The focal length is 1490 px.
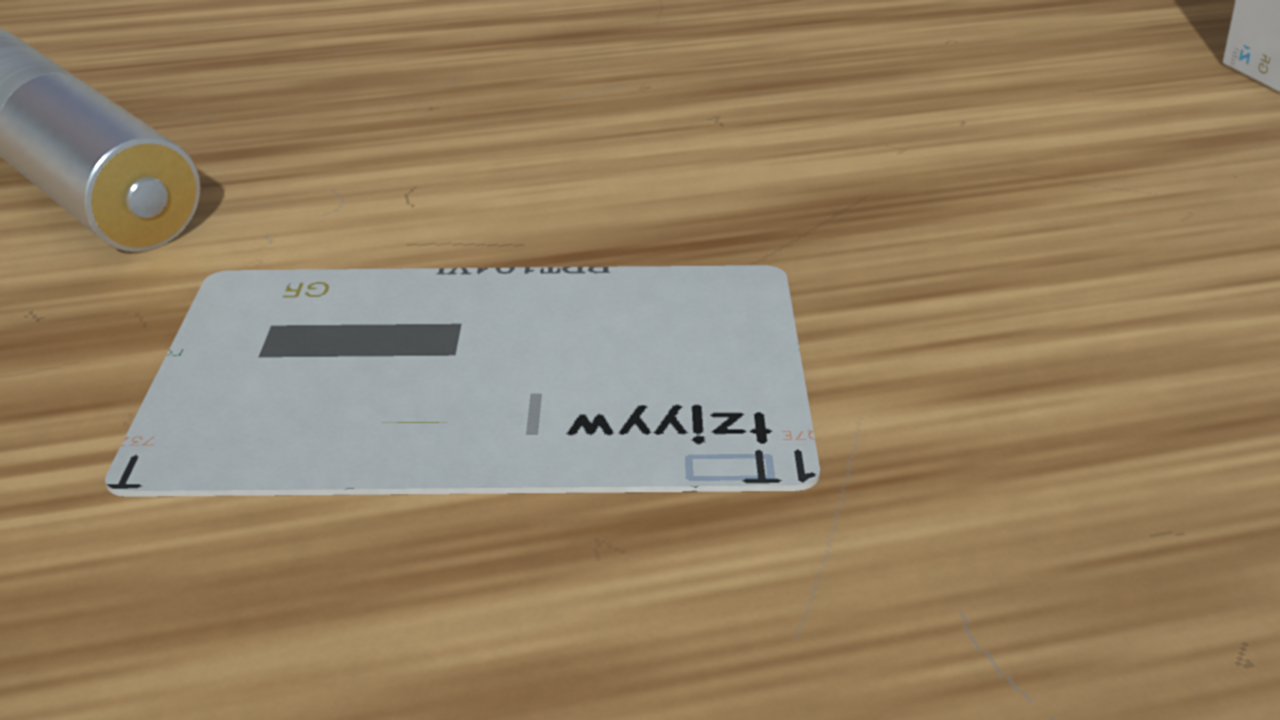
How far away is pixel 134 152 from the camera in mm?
221

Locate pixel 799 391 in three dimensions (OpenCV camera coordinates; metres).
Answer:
(0.021, 0.004, 0.193)

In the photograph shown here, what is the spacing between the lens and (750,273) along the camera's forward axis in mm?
220

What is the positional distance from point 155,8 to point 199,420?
167 millimetres

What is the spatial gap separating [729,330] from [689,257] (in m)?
0.023

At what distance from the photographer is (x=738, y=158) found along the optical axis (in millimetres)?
256

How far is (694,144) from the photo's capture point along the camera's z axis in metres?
0.261

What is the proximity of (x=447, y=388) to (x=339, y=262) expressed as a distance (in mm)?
42

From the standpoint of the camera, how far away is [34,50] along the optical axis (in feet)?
0.841

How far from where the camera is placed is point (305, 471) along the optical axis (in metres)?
0.180

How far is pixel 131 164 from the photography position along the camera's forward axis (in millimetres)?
221

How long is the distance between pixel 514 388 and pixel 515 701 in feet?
0.182

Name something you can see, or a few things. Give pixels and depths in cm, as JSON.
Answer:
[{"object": "card", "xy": [477, 385], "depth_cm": 19.5}]

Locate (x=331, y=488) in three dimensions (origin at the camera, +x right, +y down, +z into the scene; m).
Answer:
(-0.037, 0.015, 0.177)

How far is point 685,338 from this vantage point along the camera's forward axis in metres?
0.205

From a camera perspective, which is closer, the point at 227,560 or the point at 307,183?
the point at 227,560

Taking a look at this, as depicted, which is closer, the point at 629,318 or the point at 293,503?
the point at 293,503
